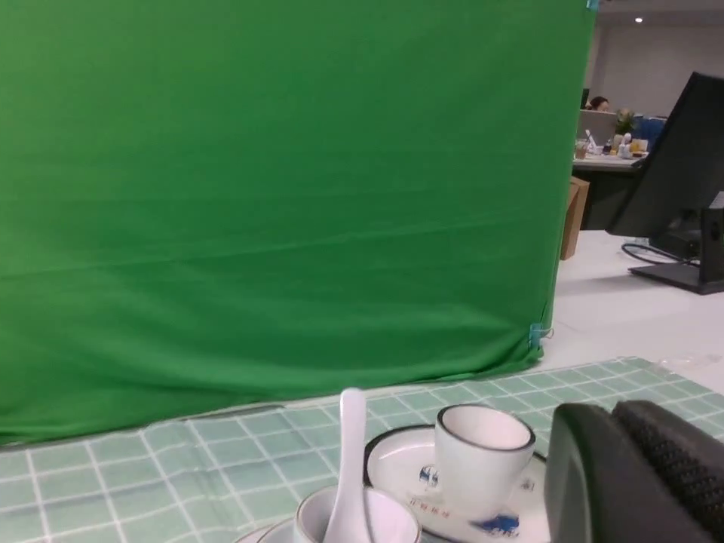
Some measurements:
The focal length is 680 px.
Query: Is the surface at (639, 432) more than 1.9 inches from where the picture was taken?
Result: Yes
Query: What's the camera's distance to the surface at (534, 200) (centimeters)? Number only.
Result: 80.1
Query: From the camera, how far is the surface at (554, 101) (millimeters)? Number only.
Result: 767
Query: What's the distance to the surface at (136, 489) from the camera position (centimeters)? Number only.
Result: 54.4
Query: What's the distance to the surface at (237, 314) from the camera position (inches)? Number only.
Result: 26.0
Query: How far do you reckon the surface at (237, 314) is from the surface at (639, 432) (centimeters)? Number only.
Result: 58.0
